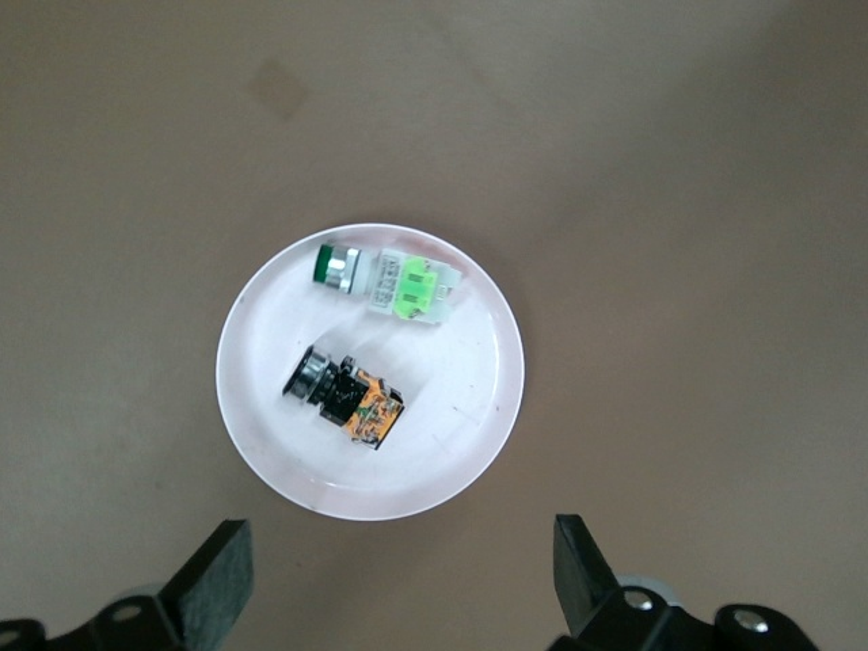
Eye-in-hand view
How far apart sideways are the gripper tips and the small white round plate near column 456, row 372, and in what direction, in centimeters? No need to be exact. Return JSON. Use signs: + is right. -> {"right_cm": 2}
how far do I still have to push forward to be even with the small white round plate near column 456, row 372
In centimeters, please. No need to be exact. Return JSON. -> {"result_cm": 18}
